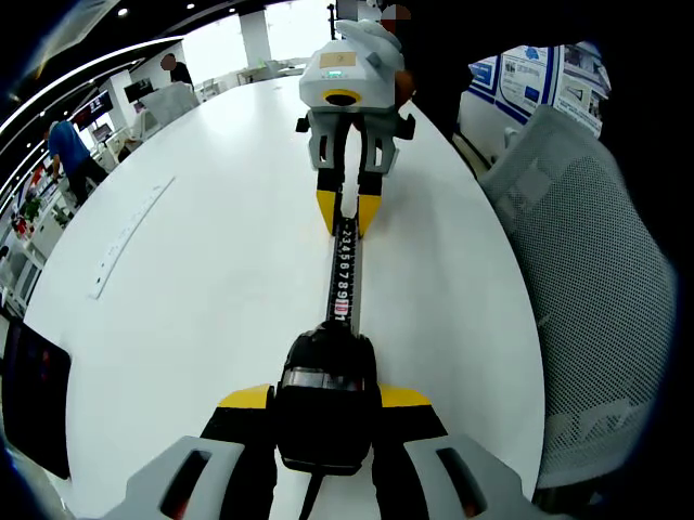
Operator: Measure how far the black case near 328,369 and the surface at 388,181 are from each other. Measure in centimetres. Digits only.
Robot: 28.6
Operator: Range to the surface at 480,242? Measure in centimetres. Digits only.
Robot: 23.9
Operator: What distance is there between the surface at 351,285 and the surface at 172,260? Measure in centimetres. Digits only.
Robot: 22.3
